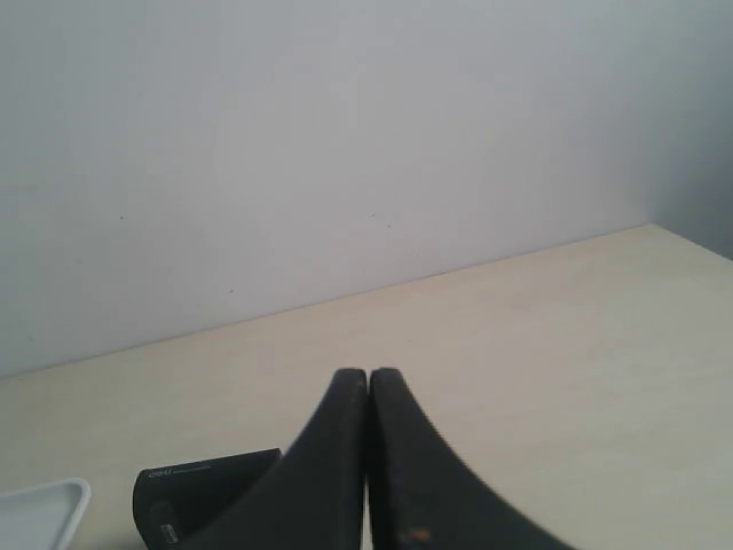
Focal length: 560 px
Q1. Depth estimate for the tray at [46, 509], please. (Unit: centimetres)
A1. approximately 46.4 cm

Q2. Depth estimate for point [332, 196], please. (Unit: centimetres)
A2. approximately 66.2 cm

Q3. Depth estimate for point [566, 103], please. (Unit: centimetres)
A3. approximately 65.1 cm

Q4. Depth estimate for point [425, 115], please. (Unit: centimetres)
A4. approximately 63.7 cm

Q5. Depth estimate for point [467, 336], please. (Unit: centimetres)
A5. approximately 57.5 cm

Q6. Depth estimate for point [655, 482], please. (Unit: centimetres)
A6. approximately 36.8 cm

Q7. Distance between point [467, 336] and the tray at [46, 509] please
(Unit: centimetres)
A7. approximately 40.1 cm

